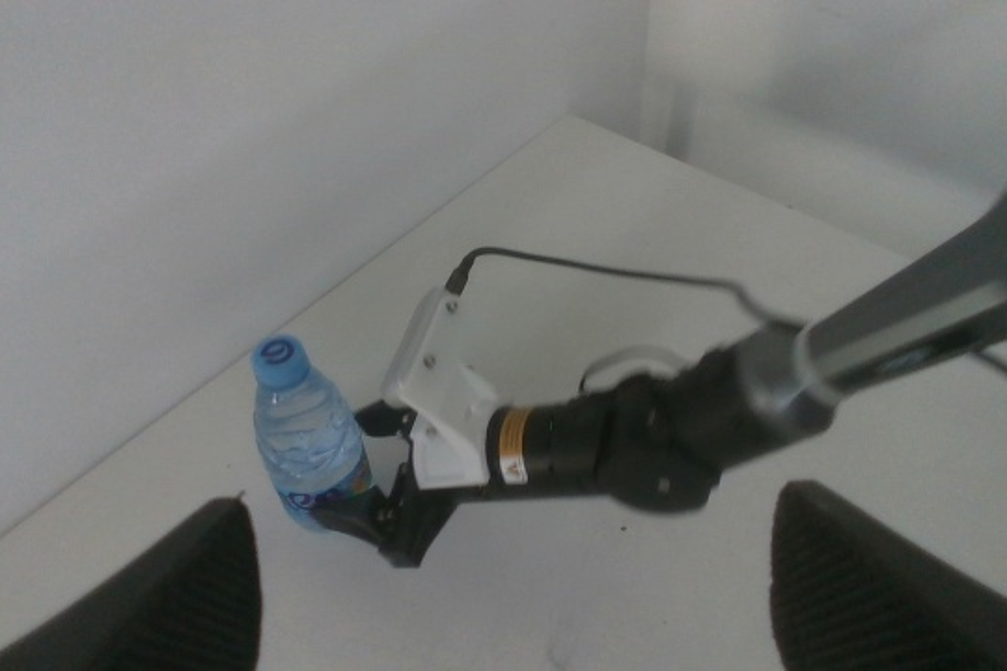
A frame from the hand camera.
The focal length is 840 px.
The true width of the blue cap is 3.1cm.
From the image, the width of the bottle is estimated at 6.1cm.
